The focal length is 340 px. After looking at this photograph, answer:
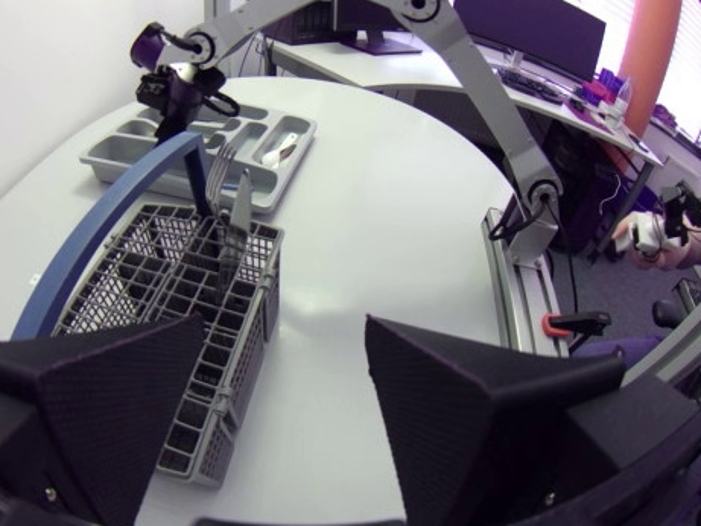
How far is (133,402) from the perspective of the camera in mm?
60

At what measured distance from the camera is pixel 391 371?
0.09m

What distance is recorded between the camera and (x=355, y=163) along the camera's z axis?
0.60 metres

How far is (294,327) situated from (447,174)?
435mm

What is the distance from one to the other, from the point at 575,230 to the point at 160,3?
2117mm

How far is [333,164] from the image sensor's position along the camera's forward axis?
59.0 cm

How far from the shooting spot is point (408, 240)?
487mm

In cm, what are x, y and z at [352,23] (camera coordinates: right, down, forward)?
(3.5, -86.8, 104.1)

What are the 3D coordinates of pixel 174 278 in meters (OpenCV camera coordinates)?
(-0.133, 0.014, 0.237)

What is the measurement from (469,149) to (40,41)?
3.215 feet

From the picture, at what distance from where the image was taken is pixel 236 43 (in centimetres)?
33.7

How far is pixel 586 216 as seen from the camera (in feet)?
4.99

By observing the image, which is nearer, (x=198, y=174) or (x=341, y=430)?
(x=198, y=174)

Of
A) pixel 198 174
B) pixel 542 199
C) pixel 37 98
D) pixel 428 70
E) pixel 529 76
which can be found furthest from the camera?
pixel 529 76

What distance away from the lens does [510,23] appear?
1.26 m

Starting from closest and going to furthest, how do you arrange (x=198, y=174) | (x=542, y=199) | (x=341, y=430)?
(x=198, y=174) < (x=341, y=430) < (x=542, y=199)

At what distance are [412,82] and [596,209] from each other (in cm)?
124.3

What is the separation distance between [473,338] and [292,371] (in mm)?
216

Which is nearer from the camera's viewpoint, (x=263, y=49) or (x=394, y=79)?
(x=394, y=79)

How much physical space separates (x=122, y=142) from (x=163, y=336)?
0.59 m

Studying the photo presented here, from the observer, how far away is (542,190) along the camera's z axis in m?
0.38

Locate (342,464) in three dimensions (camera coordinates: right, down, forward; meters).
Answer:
(-0.001, 0.185, 0.278)

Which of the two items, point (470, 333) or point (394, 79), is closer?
point (470, 333)
